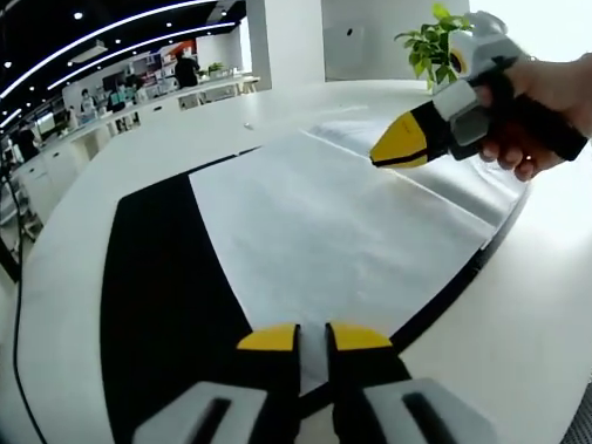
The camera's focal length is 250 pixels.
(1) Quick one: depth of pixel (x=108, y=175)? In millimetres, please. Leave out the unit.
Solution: 386
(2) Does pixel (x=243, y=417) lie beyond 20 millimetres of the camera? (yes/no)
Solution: Yes
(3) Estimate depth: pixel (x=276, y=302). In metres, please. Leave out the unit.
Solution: 0.140
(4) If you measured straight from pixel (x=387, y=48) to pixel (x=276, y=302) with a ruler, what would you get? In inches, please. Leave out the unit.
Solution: 128.2
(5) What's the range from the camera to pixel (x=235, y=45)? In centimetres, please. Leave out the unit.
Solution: 525.1
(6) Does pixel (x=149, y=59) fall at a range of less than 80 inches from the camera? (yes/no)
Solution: No
